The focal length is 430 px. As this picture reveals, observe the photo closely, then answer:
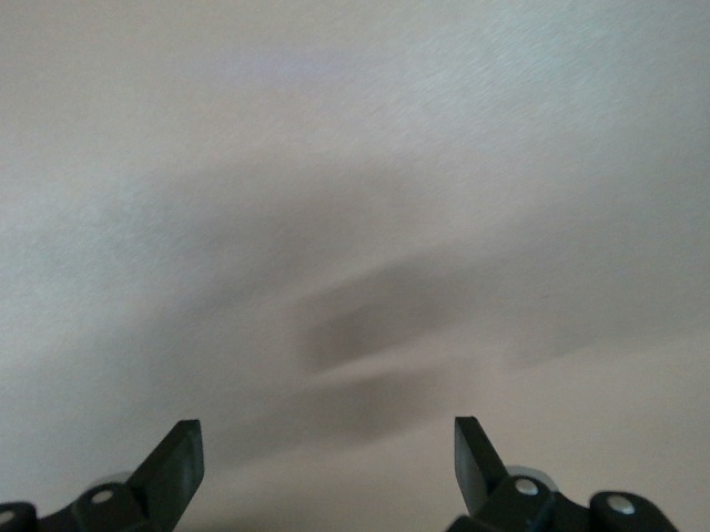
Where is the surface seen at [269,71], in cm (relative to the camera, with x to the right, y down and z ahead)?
(-3.5, -7.7, 16.7)

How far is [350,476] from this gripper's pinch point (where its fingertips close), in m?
0.07

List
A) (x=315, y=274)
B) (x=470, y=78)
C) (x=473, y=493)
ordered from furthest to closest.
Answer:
(x=315, y=274) > (x=470, y=78) > (x=473, y=493)

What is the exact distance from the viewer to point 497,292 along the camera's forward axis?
18.9cm

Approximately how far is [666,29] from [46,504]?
0.36m

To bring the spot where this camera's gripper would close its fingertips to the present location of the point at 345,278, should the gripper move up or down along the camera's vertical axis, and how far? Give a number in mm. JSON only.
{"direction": "up", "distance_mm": 55}

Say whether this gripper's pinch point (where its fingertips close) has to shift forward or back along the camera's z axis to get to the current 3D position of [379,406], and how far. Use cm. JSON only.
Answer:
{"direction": "forward", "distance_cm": 4.1}

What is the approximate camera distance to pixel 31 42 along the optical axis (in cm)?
16.5

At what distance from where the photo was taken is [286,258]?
7.35 inches

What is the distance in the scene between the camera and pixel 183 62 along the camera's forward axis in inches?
6.55

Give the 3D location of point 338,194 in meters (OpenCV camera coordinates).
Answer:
(-0.008, -0.031, 0.179)

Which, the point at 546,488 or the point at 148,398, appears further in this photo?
the point at 148,398

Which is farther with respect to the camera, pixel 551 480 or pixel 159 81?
pixel 551 480

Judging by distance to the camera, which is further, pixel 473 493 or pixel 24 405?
pixel 24 405

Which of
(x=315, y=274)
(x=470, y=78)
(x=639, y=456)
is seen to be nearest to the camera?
(x=470, y=78)

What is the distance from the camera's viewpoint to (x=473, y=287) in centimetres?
18.9

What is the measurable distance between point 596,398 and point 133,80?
0.25 metres

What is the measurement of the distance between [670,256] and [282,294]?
0.17m

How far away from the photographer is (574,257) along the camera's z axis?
0.18m

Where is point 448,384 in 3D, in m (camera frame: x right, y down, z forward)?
(0.043, 0.055, 0.201)

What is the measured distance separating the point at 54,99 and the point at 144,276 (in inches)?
3.10

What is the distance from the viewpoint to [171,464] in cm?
12.4

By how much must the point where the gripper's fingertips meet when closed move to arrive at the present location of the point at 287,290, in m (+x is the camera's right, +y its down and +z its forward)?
(-0.020, -0.049, 0.027)

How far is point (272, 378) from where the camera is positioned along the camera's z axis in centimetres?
20.2

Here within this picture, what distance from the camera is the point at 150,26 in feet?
0.54

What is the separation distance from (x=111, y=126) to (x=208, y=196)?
47 mm

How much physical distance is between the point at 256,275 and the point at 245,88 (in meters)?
0.08
